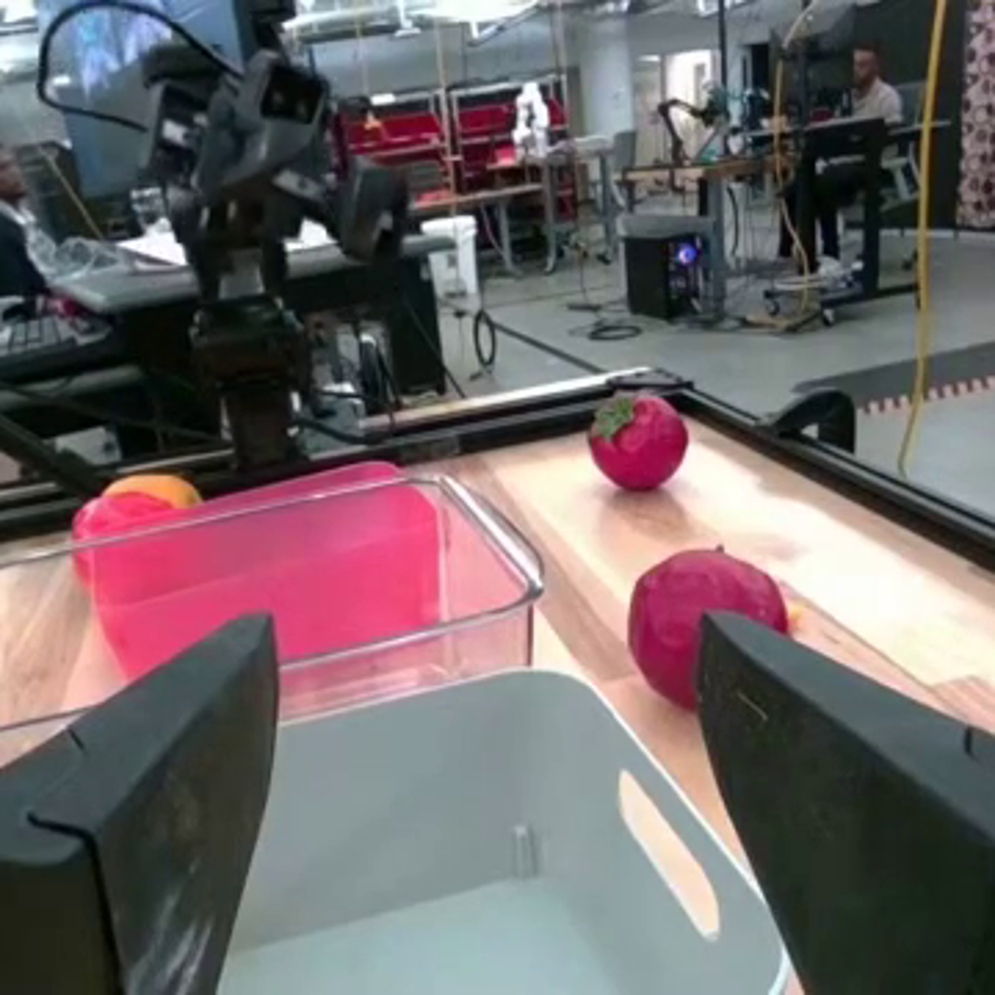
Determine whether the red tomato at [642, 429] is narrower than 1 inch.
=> Nope.
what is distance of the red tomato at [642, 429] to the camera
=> 61 centimetres.
